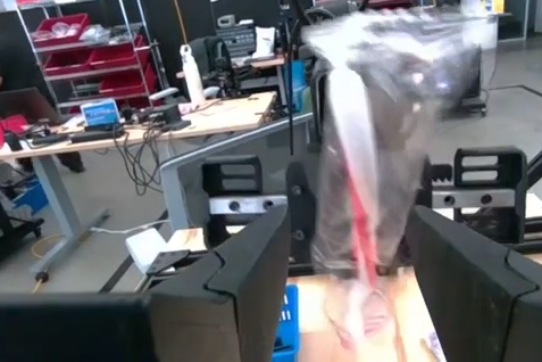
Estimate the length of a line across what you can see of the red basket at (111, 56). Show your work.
Physical size: about 63.4 cm
Edge pixels: (93, 53), (149, 50)
Size in pixels = sqrt((149 - 93)^2 + (53 - 50)^2) = 56 px
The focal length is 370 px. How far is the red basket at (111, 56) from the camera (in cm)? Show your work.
Depth = focal length * physical size / size in pixels = 370 * 63.4 / 56 = 418.9 cm
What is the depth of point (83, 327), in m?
0.04
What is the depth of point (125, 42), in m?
4.28
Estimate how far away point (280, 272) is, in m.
0.09
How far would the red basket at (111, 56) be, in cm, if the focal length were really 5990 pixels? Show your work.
Depth = focal length * physical size / size in pixels = 5990 * 63.4 / 56 = 6781.5 cm
